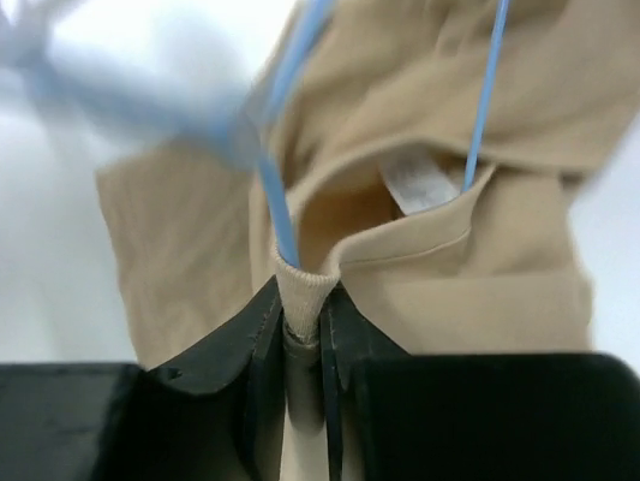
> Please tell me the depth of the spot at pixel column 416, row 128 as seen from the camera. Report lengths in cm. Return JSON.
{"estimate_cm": 23.2}
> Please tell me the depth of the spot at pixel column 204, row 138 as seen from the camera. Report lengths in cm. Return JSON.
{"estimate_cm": 30.5}
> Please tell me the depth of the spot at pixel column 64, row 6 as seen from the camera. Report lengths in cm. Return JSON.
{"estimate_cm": 33.5}
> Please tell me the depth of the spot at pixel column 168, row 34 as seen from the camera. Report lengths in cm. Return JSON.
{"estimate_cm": 31.8}
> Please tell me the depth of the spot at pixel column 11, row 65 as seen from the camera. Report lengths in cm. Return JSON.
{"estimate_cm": 34.4}
